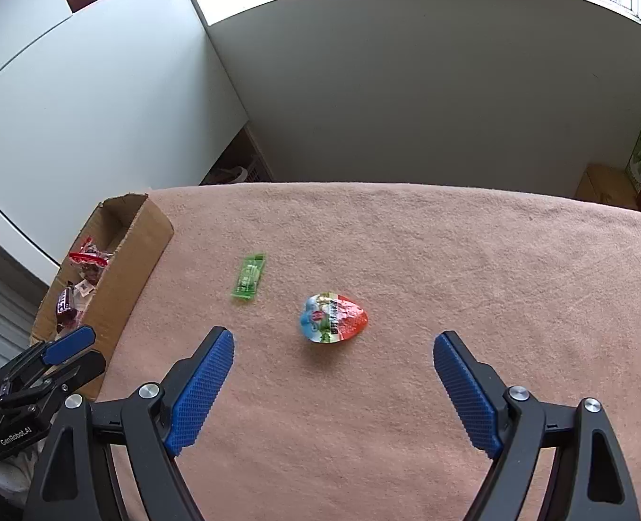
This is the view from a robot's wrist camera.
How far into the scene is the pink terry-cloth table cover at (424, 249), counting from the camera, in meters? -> 0.231 m
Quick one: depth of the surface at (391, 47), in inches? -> 18.9 in
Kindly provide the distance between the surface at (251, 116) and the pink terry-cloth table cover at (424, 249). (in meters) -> 0.721 m
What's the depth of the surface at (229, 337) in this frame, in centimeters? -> 11.0 cm
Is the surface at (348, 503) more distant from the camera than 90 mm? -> yes
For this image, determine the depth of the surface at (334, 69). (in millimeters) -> 565 mm
